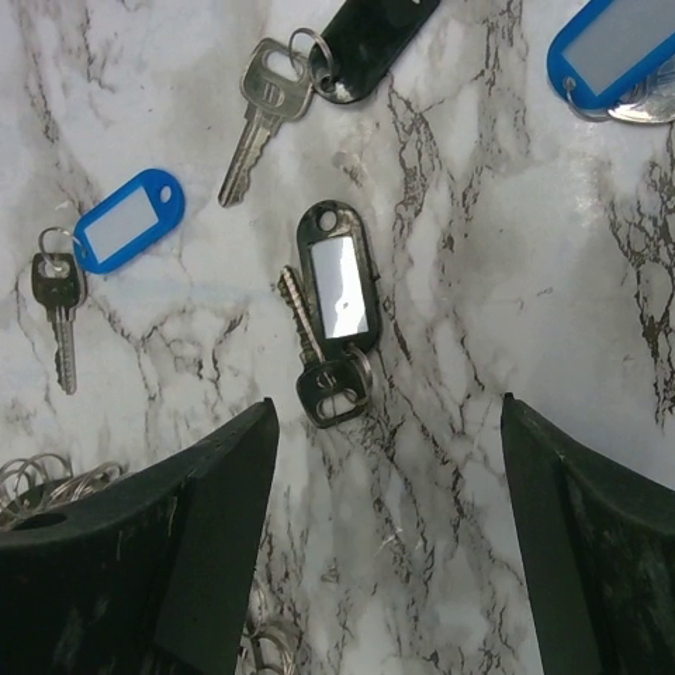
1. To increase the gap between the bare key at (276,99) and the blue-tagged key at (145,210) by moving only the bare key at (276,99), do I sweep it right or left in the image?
right
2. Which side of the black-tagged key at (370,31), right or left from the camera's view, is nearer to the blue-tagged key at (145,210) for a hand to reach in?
left
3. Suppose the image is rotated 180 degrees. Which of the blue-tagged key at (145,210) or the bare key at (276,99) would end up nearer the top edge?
the blue-tagged key
